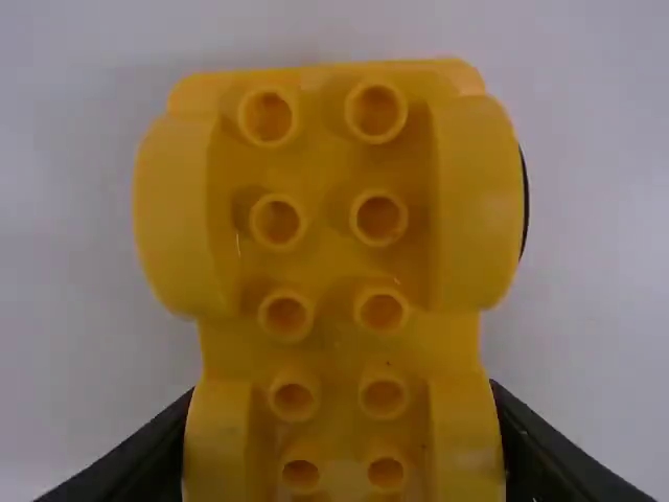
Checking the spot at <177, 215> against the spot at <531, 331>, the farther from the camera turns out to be the spot at <531, 331>.
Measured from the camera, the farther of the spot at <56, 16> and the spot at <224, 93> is the spot at <56, 16>.
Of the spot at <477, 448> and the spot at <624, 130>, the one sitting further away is the spot at <624, 130>.
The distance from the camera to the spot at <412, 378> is 3.0 inches.
